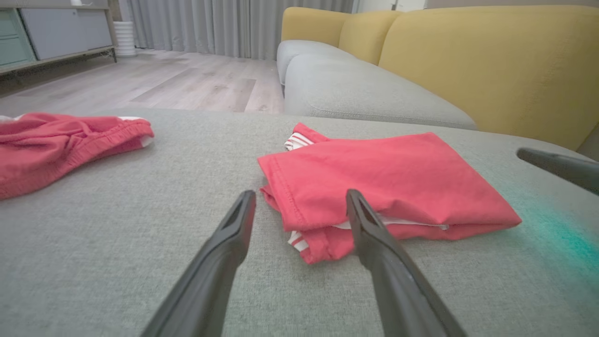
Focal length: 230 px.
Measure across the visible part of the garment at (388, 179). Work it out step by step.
True size ≈ 20.5 cm
Endpoints: (265, 200), (470, 166)
Size in pixels = √((470 − 265)² + (200 − 166)²) = 208 px
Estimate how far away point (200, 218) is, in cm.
18.7
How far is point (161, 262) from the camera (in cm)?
15.5
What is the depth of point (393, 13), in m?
1.43
